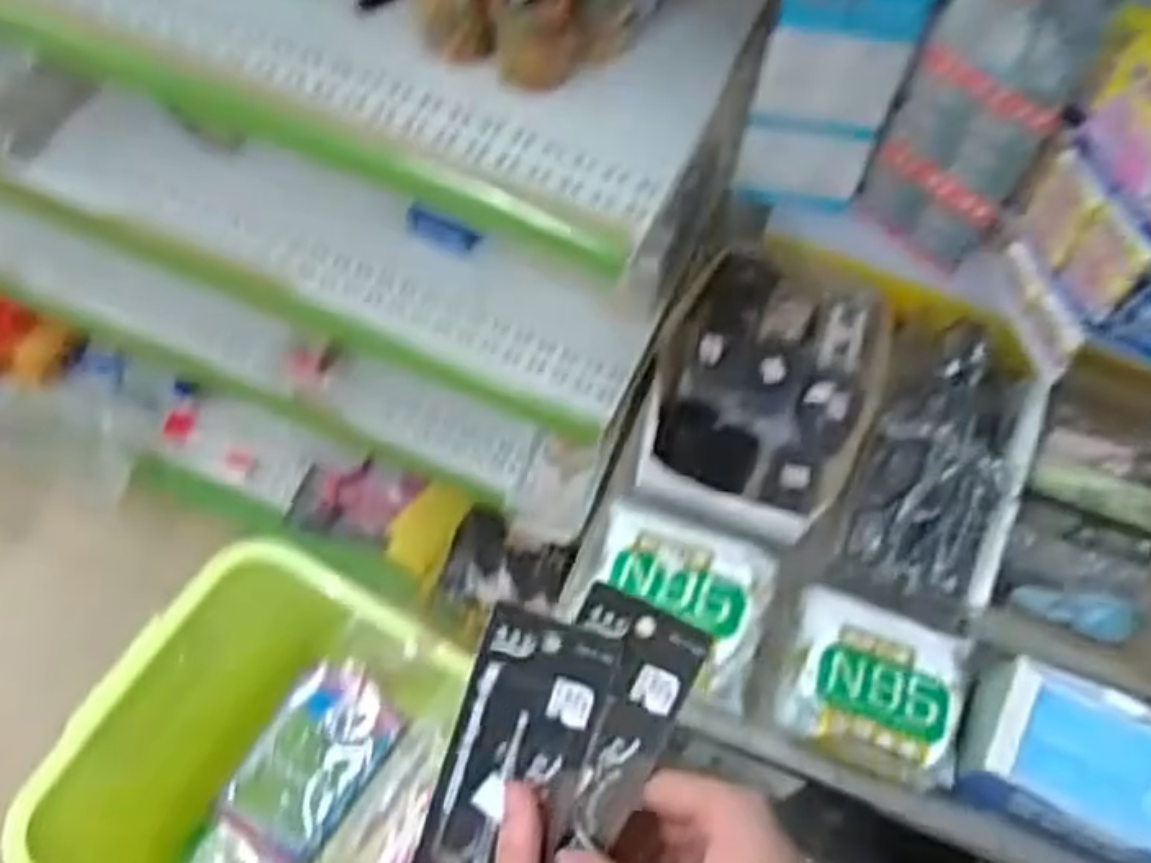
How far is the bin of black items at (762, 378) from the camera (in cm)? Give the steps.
Edge pixels: (796, 264), (705, 516)
True size ≈ 25.6 cm
Size in the image = sqrt((796 - 705)^2 + (516 - 264)^2) = 268 px
Focal length ≈ 1040 px
Distance from the camera = focal length * true size / size in the image = 1040 * 25.6 / 268 = 99.3 cm
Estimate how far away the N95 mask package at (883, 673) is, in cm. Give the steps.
Edge pixels: (786, 658), (960, 717)
True size ≈ 15.0 cm
Size in the image = sqrt((960 - 786)^2 + (717 - 658)^2) = 184 px
Distance from the camera = focal length * true size / size in the image = 1040 * 15.0 / 184 = 84.8 cm
